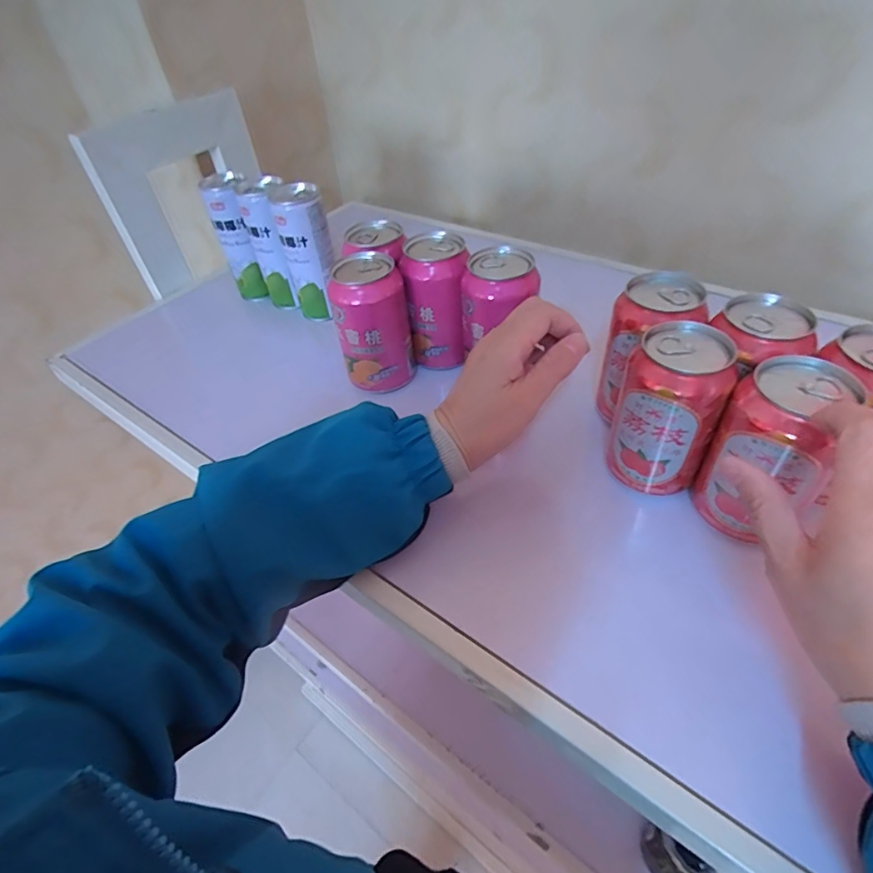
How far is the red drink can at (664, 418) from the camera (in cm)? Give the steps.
Edges: (704, 324), (631, 489)
Real span ≈ 12.2 cm
Span in the image = sqrt((704 - 631)^2 + (489 - 324)^2) = 180 px
Focal length ≈ 510 px
Distance = focal length * real span / span in the image = 510 * 12.2 / 180 = 34.6 cm
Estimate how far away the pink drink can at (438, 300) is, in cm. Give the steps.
Edges: (435, 231), (430, 368)
Real span ≈ 12.5 cm
Span in the image = sqrt((435 - 430)^2 + (368 - 231)^2) = 137 px
Distance = focal length * real span / span in the image = 510 * 12.5 / 137 = 46.5 cm
